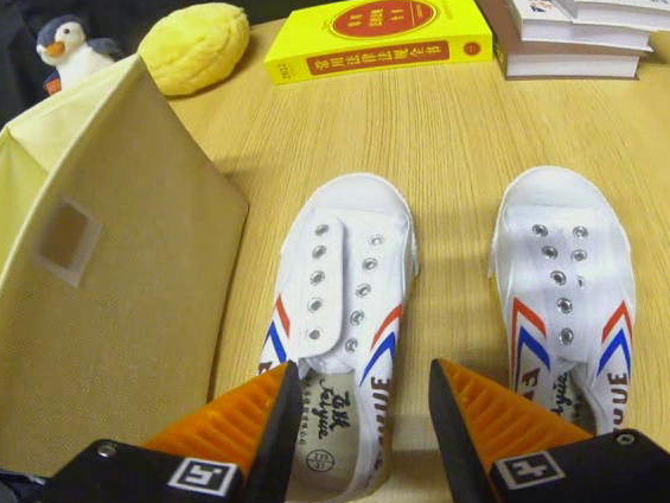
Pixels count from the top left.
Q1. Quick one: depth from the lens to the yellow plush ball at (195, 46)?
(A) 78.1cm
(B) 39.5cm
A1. B

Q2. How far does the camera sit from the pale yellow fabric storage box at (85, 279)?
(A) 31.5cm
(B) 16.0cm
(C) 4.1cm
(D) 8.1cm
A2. B

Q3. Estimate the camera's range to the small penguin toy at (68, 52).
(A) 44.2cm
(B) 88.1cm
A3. A

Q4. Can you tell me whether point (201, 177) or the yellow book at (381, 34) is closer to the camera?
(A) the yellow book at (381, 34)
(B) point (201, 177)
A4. B

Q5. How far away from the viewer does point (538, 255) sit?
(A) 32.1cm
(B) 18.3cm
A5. B

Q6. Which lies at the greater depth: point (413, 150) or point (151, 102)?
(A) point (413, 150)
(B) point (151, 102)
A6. A

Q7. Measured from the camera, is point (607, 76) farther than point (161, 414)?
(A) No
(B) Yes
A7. B

